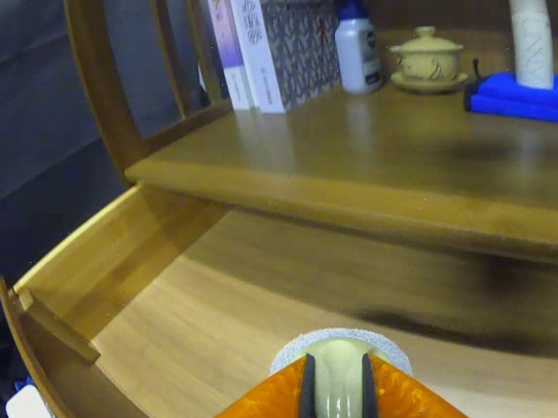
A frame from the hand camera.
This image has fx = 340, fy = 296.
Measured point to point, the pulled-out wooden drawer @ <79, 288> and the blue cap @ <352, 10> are 42.8cm apart.
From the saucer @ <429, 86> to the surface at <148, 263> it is 36.3cm.
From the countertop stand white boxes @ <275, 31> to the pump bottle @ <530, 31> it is 27.3cm.
